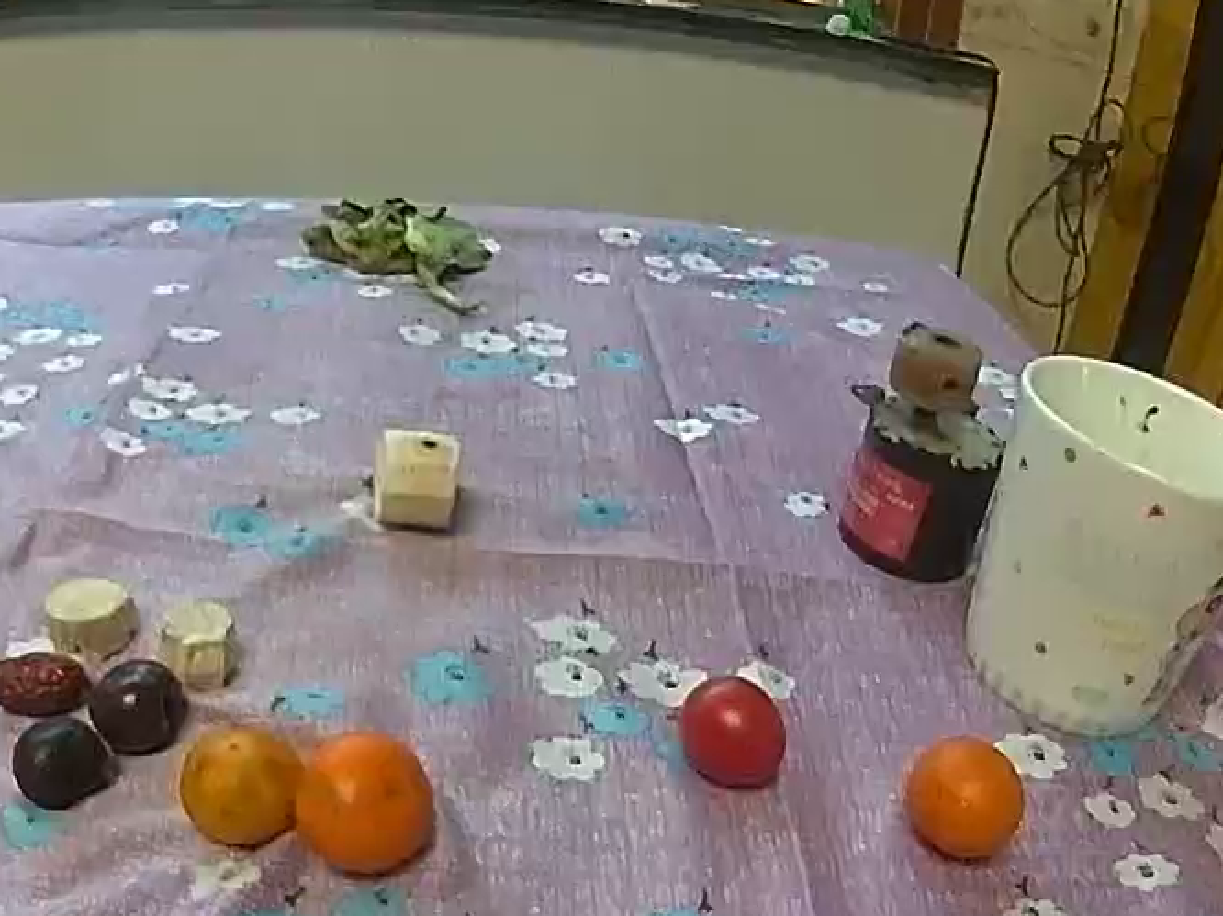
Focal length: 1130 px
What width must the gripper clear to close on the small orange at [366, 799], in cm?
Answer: About 3.3 centimetres.
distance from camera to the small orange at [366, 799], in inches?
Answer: That's 10.7 inches.
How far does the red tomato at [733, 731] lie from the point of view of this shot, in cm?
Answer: Estimated at 30.7 centimetres.
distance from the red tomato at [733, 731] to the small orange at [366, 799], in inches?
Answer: I'd say 4.2 inches.
